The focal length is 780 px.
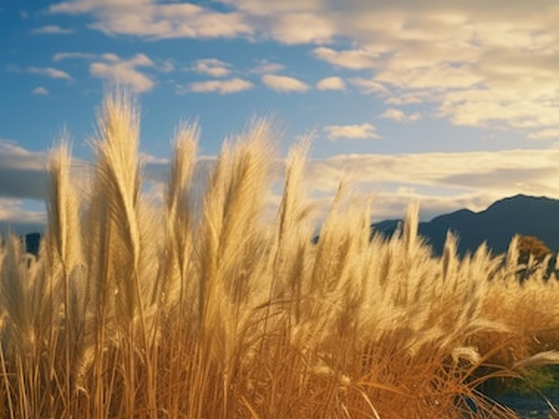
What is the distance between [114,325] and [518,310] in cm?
698

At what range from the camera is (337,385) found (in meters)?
3.11

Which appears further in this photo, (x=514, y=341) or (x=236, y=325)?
(x=514, y=341)

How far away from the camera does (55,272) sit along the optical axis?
316cm

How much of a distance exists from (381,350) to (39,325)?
8.21 ft

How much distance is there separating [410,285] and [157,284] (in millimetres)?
2199

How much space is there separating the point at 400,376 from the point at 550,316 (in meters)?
5.24

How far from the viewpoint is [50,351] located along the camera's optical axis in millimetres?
3095

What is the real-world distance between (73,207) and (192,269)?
79 cm

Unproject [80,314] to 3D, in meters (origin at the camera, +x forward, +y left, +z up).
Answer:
(3.36, 0.84, -0.45)

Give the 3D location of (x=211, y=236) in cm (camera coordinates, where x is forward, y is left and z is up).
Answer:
(239, 21, -8)

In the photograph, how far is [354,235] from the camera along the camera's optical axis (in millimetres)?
3622

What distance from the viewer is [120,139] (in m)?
2.53

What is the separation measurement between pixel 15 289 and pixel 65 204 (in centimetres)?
36

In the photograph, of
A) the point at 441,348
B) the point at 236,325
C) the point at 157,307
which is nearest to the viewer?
the point at 236,325

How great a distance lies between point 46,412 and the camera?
3.28 m

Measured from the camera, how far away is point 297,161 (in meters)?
3.35

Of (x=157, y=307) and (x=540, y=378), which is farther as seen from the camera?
(x=540, y=378)

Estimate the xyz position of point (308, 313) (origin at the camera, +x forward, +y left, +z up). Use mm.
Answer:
(3462, -131, -459)

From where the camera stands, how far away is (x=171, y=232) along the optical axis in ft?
9.38

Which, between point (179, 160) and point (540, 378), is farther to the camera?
point (540, 378)

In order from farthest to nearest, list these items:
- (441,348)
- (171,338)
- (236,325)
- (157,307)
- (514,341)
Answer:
(514,341)
(441,348)
(171,338)
(157,307)
(236,325)

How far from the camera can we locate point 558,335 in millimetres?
9537
